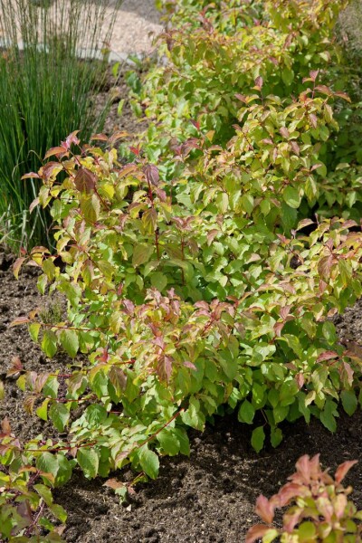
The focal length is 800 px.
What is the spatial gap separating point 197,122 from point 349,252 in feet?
3.29

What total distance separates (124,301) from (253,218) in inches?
26.1

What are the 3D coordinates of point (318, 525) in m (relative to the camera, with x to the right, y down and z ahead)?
(0.25, 0.47, 1.47)

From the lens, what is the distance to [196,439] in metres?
2.61

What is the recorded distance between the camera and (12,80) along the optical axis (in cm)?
346

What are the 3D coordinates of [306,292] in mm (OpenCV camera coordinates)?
(376, 64, 2396)

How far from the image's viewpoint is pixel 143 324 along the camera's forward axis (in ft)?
7.56

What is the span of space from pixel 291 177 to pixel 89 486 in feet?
4.09

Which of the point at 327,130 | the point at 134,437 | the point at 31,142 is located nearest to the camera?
the point at 134,437

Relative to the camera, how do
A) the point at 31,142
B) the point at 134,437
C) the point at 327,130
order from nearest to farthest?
the point at 134,437
the point at 327,130
the point at 31,142

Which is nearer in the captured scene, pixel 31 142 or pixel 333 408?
pixel 333 408

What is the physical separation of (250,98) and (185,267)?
788 mm

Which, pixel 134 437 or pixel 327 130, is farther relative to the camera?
pixel 327 130

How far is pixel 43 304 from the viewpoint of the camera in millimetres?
3236

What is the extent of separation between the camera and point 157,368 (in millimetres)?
2094

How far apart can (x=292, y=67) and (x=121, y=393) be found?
1.99 meters

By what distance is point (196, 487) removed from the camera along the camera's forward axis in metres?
2.44

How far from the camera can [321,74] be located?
3.84 m

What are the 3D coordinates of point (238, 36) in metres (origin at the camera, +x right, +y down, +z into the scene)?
(0.27, -1.09, 3.70)

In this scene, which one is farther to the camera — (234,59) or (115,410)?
(234,59)

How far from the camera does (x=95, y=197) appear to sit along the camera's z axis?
233cm

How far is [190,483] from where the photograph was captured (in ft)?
8.05

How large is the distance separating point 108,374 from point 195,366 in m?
0.31
